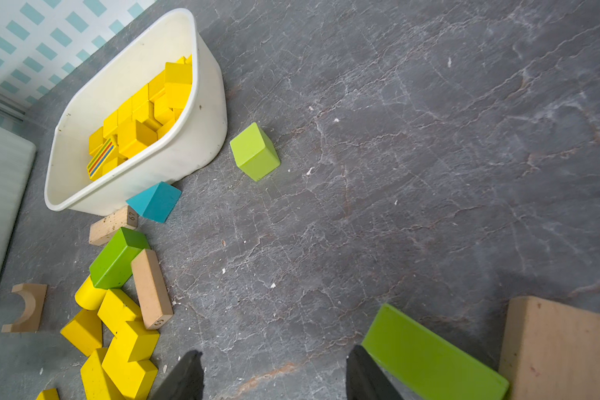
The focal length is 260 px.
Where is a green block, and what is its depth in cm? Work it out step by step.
Pixel: (445, 375)
Opposite edges: (417, 393), (449, 343)
Span in the image = sqrt((449 - 417)**2 + (393 - 343)**2) = 59 px
Real span ~ 2.8 cm
Depth = focal length * real span / span in the image = 260 * 2.8 / 59 = 12.3 cm
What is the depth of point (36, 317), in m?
0.364
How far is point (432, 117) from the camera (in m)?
0.188
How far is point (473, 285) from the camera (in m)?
0.151
